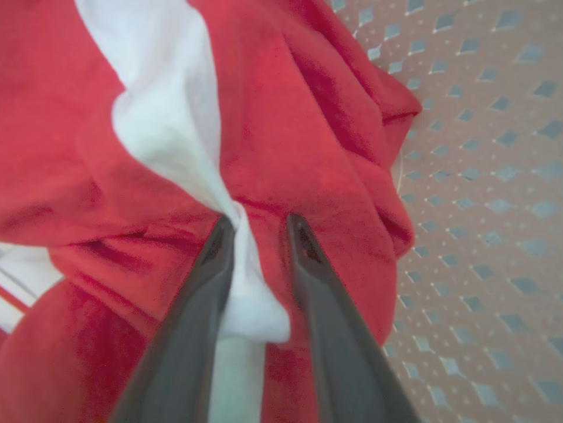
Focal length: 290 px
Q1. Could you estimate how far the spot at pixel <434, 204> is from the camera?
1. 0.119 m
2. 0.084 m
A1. 1

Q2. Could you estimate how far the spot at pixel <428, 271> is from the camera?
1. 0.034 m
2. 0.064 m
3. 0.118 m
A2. 3

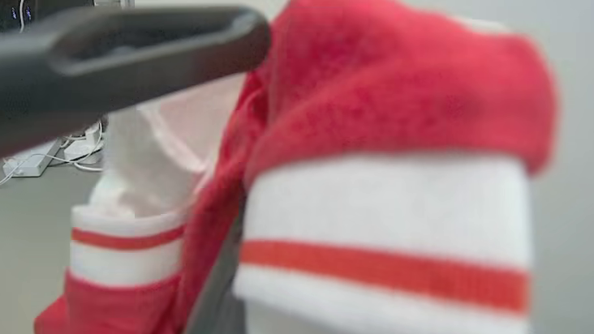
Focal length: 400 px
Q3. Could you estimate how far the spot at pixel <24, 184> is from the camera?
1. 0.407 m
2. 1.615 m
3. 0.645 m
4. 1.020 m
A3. 4

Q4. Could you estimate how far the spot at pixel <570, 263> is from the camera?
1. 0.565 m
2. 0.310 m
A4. 1

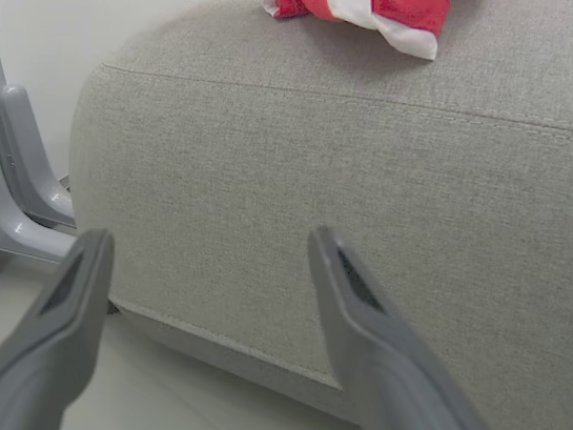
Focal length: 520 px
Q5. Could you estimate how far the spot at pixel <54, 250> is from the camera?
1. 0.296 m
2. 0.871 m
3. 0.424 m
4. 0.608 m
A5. 4

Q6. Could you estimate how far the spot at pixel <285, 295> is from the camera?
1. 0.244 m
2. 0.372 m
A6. 2

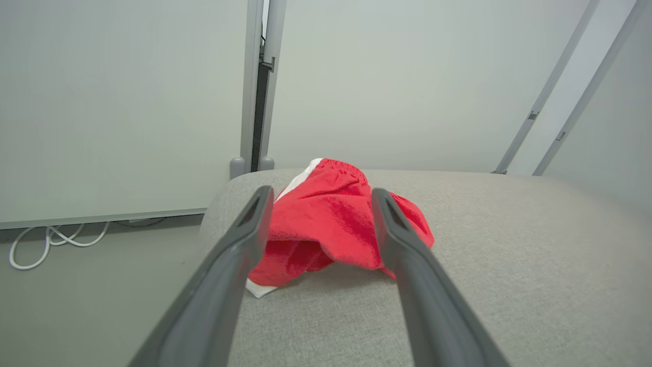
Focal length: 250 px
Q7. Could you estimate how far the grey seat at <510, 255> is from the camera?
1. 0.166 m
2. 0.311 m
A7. 2

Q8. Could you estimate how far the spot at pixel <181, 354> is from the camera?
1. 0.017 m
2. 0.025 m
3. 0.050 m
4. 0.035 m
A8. 3

